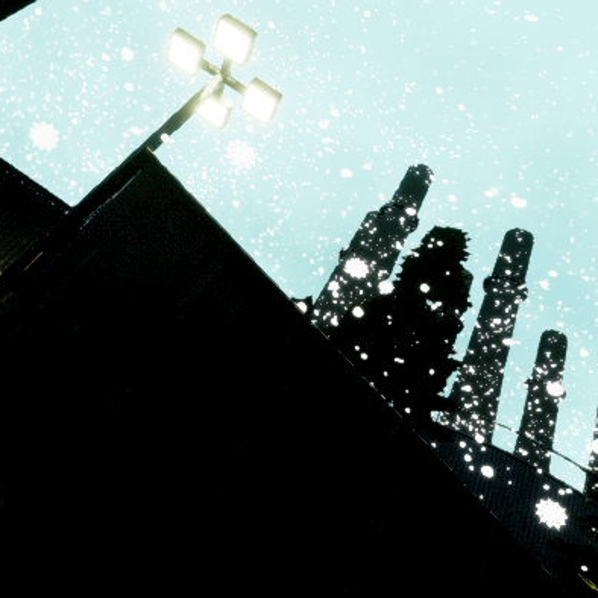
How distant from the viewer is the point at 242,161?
239 centimetres

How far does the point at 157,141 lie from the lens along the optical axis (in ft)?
25.2

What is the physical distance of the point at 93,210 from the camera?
3503 mm

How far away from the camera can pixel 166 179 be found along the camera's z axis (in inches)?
109

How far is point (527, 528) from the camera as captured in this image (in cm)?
2151

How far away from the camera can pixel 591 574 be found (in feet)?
53.5

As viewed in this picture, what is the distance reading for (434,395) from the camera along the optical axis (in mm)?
20453

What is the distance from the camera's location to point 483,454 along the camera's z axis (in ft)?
75.2
